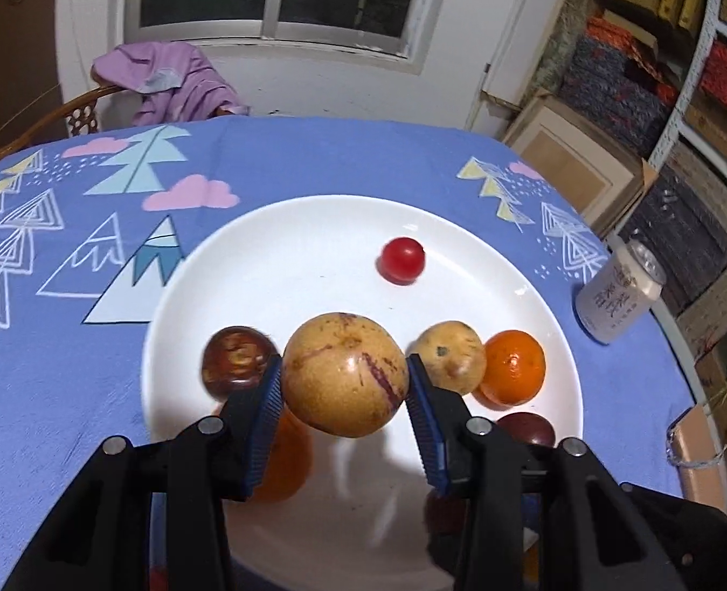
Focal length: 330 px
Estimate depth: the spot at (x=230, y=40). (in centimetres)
86.2
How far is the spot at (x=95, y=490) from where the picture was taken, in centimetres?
4.7
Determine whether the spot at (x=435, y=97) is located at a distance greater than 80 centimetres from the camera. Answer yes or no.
yes
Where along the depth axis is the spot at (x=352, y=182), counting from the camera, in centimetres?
31.7
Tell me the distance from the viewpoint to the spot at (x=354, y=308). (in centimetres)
21.6
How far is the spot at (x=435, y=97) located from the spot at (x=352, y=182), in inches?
44.7
